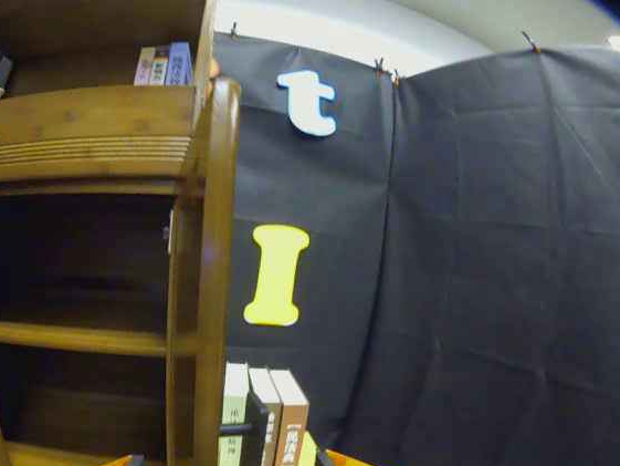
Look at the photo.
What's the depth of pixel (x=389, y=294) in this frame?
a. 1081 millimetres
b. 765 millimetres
a
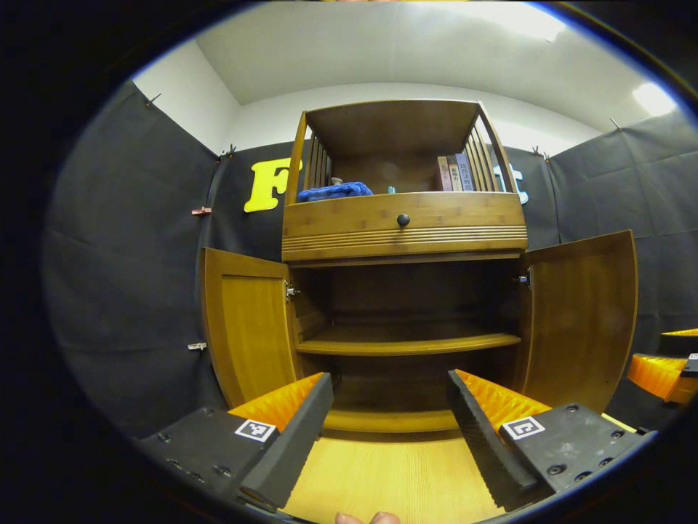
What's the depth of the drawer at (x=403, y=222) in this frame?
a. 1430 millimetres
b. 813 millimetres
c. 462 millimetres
c
